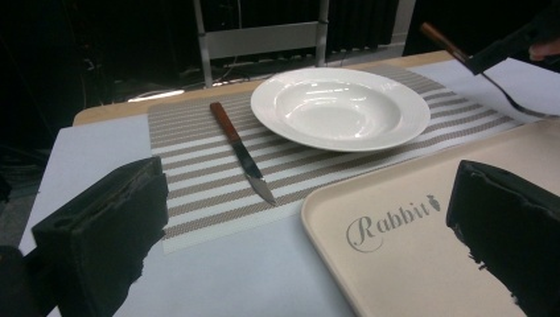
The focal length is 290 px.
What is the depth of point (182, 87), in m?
1.93
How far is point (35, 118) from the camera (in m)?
1.10
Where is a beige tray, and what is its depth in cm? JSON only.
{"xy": [407, 274], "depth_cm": 20.6}
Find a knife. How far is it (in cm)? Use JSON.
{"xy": [254, 175], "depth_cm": 29.3}
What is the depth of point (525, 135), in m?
0.35
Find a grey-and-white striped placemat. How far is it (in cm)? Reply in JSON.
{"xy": [217, 208], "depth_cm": 26.0}
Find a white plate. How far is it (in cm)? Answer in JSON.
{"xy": [345, 110], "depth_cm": 39.0}
